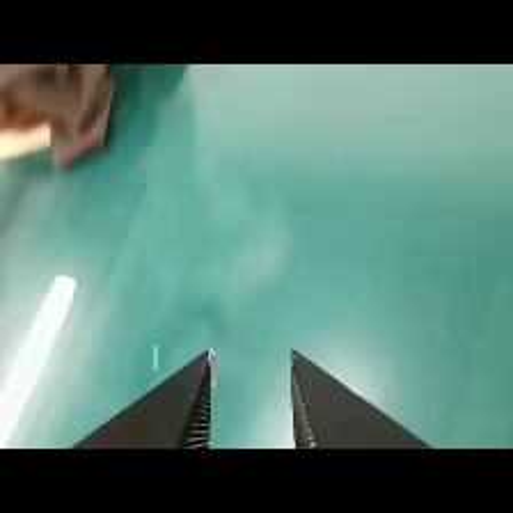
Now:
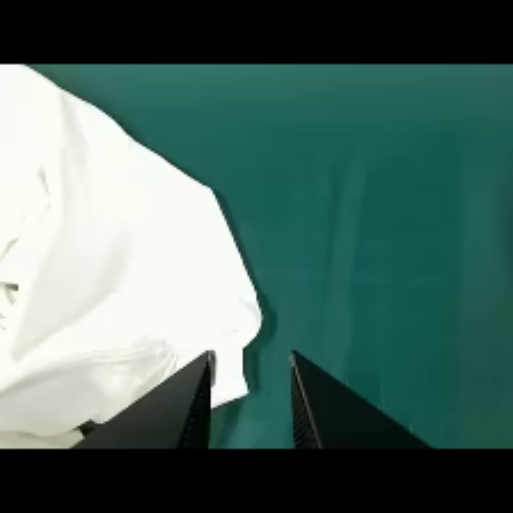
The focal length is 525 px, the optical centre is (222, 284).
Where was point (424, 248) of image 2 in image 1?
out of view
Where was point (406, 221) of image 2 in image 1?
out of view
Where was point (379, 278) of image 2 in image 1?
out of view
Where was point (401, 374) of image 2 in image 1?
out of view
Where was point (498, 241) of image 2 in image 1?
out of view
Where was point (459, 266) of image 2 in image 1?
out of view
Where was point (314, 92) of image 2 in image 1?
out of view
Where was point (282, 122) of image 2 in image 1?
out of view
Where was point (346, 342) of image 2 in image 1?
out of view
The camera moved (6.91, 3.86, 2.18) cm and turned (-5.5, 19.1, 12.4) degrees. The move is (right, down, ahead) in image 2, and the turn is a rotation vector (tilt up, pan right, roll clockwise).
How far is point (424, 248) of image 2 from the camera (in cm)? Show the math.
Match in image 1: out of view, so can't triangulate
Depth by eye ≈ 34.6 cm
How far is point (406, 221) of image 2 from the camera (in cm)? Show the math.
Match in image 1: out of view, so can't triangulate
Depth by eye ≈ 35.2 cm
